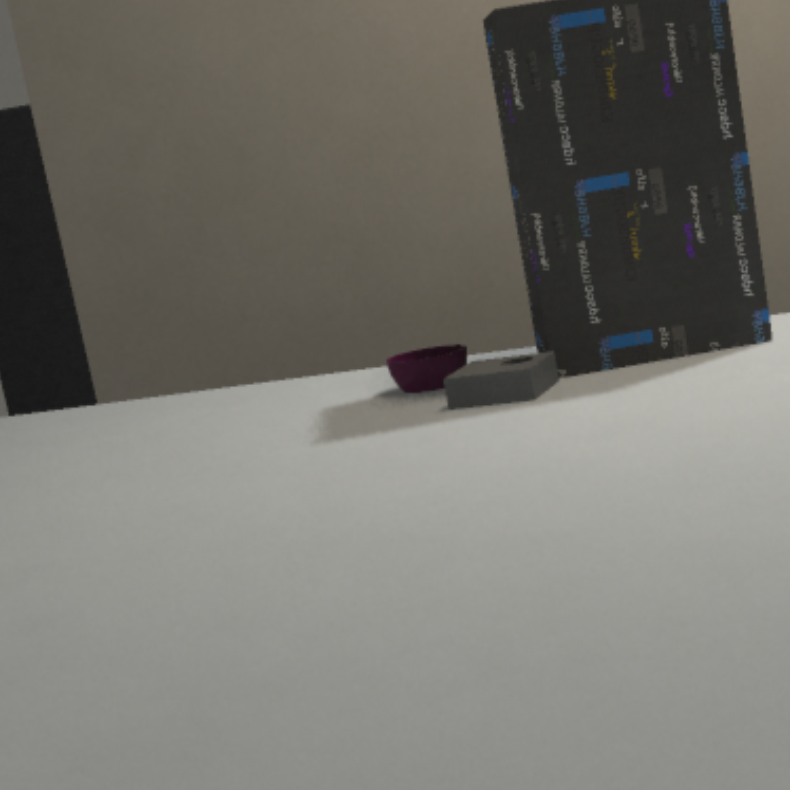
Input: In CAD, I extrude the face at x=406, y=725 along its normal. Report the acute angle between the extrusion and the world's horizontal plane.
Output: 90 deg.
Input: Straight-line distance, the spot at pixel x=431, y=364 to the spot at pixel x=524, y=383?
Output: 12 cm.
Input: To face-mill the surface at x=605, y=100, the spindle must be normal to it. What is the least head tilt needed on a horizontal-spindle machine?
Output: 0 deg.
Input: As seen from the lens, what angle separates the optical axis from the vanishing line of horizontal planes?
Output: 9 deg.
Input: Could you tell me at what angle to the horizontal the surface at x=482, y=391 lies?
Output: 90 deg.
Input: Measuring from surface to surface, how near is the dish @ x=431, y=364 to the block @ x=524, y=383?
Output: 3 cm.
